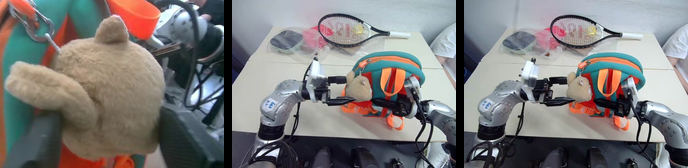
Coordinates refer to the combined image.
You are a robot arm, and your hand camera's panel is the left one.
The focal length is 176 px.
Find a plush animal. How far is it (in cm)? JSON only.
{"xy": [109, 98], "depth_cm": 8.3}
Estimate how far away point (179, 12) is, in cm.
25.8
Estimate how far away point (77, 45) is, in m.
0.096
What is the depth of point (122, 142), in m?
0.087
